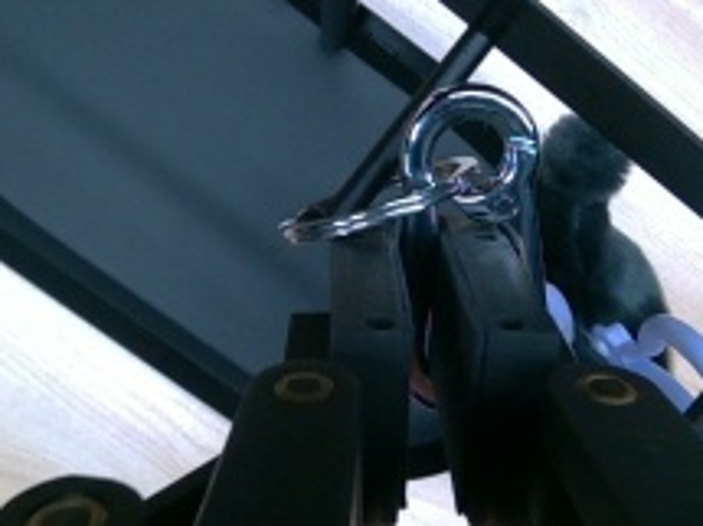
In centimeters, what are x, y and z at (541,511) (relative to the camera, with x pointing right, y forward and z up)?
(2.1, 7.8, -2.7)

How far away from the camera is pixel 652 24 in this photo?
11.42 inches

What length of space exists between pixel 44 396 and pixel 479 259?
9.99 inches

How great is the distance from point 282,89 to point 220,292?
0.283ft

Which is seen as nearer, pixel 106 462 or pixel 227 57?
pixel 227 57

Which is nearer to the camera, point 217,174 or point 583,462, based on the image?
point 583,462

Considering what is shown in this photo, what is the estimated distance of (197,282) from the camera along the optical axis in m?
0.293

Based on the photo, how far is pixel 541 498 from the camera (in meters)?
0.078

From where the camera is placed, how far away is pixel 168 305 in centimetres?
29.4

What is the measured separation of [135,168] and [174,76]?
1.57 inches

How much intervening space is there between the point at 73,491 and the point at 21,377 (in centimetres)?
26.3

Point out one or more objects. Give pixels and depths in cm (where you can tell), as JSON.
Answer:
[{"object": "keychain", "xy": [465, 171]}, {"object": "black stand", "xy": [70, 73], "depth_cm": 28.0}]

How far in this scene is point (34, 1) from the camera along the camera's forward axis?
27.6 cm

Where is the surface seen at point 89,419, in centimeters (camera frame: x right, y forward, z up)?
(-11.0, 29.9, -6.6)

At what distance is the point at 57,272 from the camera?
290 millimetres

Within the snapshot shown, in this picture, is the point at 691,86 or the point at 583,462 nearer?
the point at 583,462

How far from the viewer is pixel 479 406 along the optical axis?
3.14 inches

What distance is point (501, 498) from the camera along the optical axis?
0.269 ft
